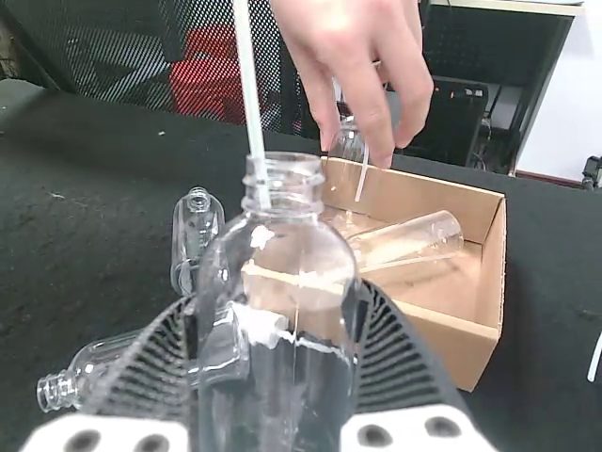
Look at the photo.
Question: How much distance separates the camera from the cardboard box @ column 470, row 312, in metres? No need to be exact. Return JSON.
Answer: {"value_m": 0.30}

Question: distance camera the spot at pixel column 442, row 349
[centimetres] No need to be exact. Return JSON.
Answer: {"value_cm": 25}

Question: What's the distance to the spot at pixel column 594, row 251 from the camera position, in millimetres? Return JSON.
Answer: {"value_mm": 333}

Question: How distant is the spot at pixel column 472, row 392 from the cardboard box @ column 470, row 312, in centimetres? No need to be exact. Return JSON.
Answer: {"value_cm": 6}

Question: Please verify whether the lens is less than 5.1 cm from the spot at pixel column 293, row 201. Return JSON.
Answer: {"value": false}

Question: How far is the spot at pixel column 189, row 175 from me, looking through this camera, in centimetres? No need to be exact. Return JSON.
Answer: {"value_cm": 41}

